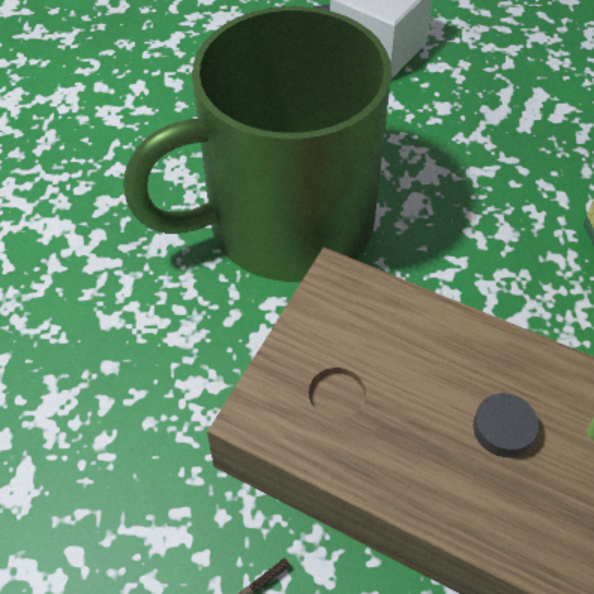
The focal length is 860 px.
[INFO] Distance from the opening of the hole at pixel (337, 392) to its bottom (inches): 0.2
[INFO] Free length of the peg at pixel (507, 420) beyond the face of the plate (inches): 0.3
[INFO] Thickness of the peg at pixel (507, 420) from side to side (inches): 0.9
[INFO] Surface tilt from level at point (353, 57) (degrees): 90
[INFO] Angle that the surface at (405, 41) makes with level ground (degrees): 90
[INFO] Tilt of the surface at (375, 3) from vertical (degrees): 90
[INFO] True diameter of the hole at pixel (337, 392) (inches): 0.8
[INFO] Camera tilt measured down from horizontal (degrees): 56
